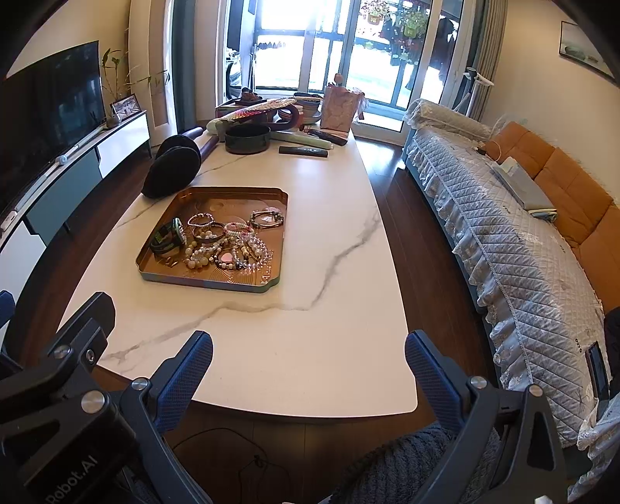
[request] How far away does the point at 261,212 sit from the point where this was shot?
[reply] Depth: 46.7 centimetres.
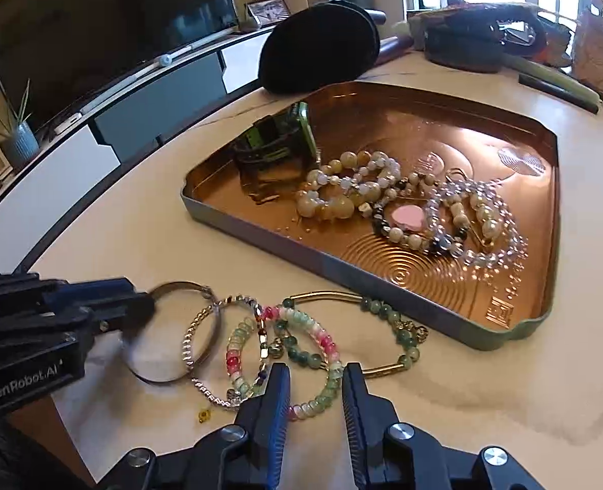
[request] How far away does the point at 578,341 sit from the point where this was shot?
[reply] Depth: 10.9 centimetres.
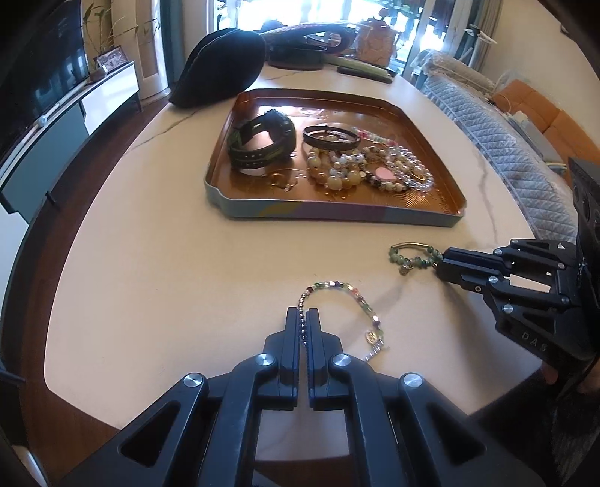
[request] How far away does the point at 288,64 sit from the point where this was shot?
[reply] Depth: 40.7 centimetres.
